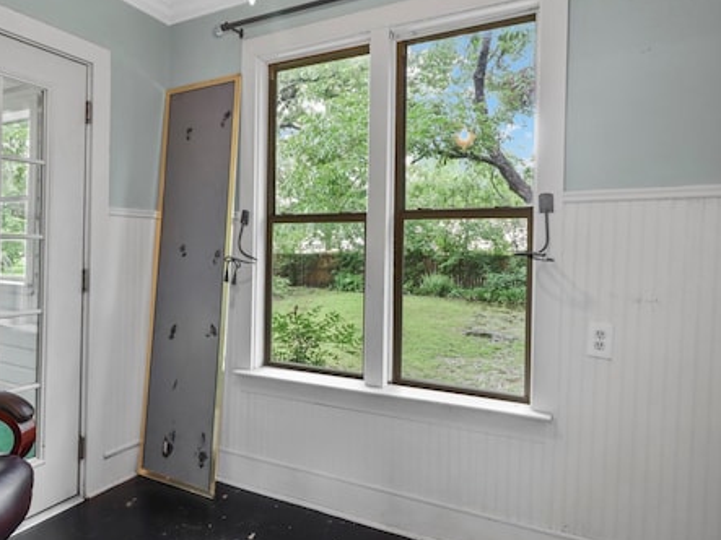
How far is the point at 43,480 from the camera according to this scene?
2.14 meters

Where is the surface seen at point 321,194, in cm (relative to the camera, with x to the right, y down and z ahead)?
(-20, -39, 234)

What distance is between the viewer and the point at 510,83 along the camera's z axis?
1938mm

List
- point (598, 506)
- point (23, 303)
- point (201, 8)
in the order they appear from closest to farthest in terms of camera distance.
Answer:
1. point (598, 506)
2. point (23, 303)
3. point (201, 8)

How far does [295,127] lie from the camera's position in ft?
7.91

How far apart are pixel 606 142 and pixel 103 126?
2284 mm

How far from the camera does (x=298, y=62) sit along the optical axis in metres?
2.36

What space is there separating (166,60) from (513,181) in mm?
2054

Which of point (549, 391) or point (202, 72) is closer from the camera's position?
point (549, 391)

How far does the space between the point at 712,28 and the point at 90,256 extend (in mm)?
2722

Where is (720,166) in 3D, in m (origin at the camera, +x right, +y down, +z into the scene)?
(1.21, -0.35, 1.56)

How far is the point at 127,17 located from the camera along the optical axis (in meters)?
2.39

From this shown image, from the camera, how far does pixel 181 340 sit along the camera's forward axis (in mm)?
2475

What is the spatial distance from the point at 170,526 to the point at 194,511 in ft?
0.45

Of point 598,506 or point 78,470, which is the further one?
point 78,470

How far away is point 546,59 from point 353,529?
2.13 m

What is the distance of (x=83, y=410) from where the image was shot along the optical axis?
2288 mm

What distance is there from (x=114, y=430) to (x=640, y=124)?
9.10 feet

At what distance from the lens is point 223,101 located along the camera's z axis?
95.3 inches

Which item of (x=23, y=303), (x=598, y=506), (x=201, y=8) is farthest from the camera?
(x=201, y=8)

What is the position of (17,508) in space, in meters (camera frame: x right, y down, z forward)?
(-0.88, 0.61, 1.20)

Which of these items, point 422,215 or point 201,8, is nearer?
point 422,215

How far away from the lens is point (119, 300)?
243cm
